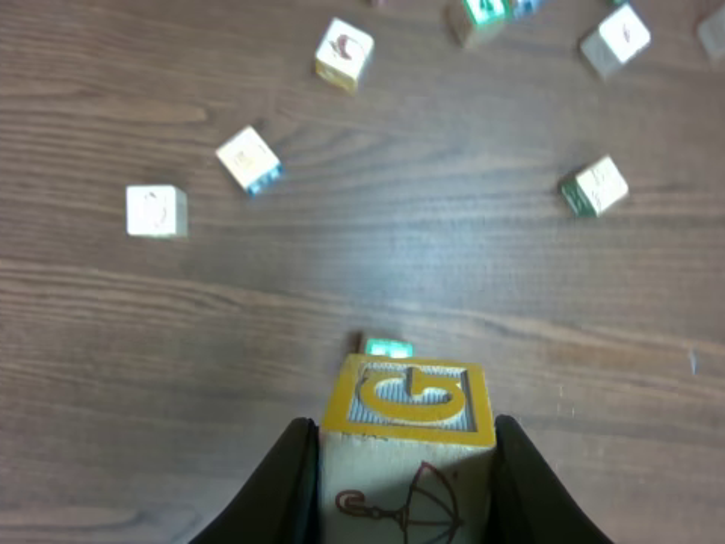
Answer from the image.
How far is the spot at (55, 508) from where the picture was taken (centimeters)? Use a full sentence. The distance from the camera to the spot at (55, 508) is 34.0 cm.
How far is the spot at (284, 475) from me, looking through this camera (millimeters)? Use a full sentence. Along the camera's viewing axis, the spot at (284, 475) is 72 mm out.
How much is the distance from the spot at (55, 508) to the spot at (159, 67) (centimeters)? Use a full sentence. The spot at (159, 67) lies at a distance from the spot at (55, 508) of about 31.0 cm.
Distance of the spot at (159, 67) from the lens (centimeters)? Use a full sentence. The distance from the camera to the spot at (159, 67) is 35.0 cm.
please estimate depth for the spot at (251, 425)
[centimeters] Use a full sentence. The spot at (251, 425) lies at roughly 34.9 cm from the camera.
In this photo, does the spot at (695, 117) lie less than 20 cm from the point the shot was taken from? No.
